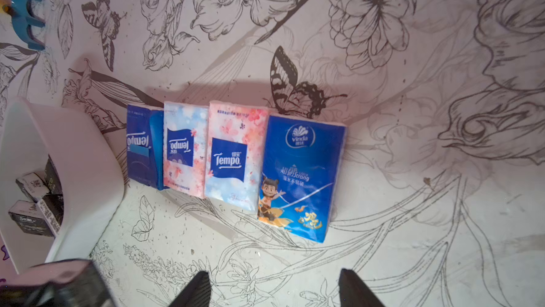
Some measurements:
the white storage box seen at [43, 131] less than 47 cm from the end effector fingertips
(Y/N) Y
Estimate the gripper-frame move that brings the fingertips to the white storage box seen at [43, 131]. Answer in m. Left by 0.244 m, then up by 0.021 m, then forward by 0.143 m
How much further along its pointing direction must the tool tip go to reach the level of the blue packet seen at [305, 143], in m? 0.063 m
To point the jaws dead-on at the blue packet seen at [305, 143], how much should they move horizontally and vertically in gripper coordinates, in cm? Right by 1.9 cm, then up by 4.0 cm
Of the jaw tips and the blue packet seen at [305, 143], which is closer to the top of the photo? The blue packet seen at [305, 143]
